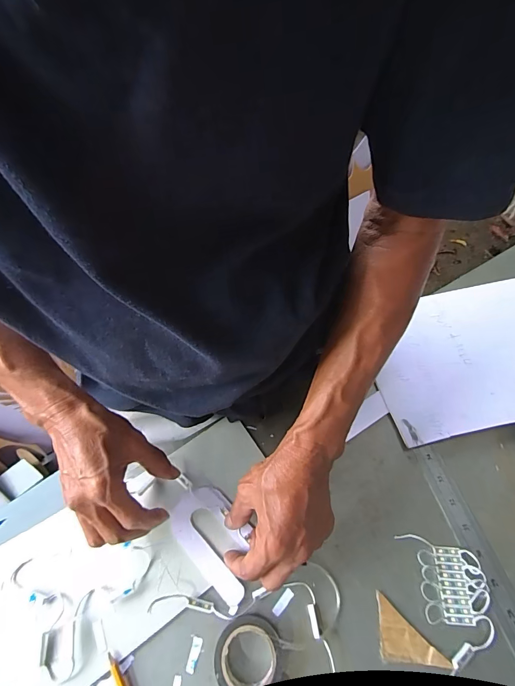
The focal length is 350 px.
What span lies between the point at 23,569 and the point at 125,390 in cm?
22.9

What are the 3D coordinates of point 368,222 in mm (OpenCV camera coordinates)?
(102, -111, 323)

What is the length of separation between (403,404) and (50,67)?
440 mm

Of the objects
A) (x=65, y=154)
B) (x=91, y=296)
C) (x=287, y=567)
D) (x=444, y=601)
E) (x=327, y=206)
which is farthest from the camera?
(x=444, y=601)

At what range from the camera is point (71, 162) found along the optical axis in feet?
0.55

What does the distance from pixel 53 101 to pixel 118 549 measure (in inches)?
15.31

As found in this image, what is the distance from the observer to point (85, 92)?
147 millimetres

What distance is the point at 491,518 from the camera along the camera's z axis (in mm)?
377

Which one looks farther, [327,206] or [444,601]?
[444,601]

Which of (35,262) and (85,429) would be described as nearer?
(35,262)

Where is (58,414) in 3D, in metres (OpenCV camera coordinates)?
(-0.178, 0.064, 0.315)

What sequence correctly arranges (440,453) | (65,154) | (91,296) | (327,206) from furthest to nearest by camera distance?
(440,453) → (327,206) → (91,296) → (65,154)

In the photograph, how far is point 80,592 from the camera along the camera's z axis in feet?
1.15

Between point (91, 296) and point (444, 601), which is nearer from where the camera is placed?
point (91, 296)

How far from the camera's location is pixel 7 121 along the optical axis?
148mm

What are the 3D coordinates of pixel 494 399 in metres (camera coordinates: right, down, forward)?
(0.293, 0.071, 0.436)

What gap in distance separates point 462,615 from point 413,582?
4.7cm

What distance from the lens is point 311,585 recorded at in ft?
1.15

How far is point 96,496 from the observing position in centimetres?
29.3

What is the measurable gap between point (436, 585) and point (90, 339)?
0.40 metres

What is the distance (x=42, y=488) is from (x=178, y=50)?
1.24 m

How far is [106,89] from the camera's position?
0.486 feet

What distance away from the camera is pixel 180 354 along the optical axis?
274 millimetres
